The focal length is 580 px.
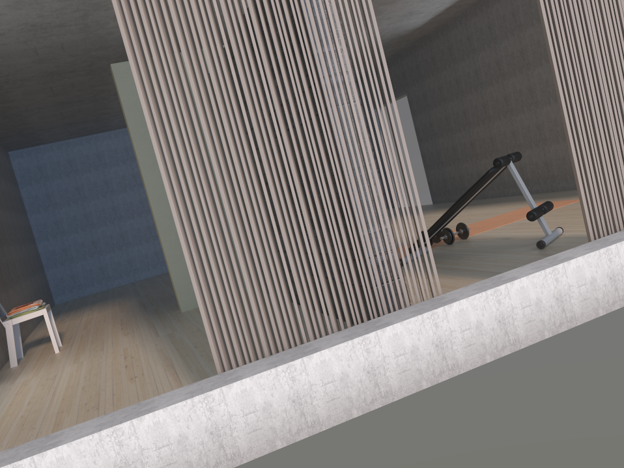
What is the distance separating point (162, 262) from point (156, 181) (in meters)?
5.39

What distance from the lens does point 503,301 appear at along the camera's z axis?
2582 millimetres

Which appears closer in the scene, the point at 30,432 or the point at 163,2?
the point at 163,2

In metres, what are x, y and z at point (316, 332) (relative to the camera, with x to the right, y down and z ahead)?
(0.02, 0.43, 2.51)

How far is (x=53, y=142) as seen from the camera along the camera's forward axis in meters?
10.2

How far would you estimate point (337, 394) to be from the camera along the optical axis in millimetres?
2321

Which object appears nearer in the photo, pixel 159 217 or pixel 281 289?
pixel 281 289

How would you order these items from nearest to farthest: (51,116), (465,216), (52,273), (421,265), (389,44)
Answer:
(421,265) → (465,216) → (51,116) → (389,44) → (52,273)

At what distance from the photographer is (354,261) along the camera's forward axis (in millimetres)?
3298

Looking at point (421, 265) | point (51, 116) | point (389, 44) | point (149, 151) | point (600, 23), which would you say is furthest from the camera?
point (389, 44)

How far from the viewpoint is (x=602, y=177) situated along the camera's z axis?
3038 mm

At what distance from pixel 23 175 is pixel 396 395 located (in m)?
9.52

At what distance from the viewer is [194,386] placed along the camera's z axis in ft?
7.45

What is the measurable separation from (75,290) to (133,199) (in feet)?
6.34

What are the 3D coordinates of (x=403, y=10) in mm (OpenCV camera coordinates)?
(1171, -2866, 7410)

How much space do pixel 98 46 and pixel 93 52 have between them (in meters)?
0.17

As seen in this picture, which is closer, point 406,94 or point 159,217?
point 159,217

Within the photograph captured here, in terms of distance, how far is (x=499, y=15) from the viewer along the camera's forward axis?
25.4ft

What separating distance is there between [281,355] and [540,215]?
2832 millimetres

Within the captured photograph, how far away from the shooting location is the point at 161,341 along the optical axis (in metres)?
4.63

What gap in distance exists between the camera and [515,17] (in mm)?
7483

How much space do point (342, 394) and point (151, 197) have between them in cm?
392

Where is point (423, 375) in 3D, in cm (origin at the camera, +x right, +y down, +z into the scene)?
(47, 60, 245)
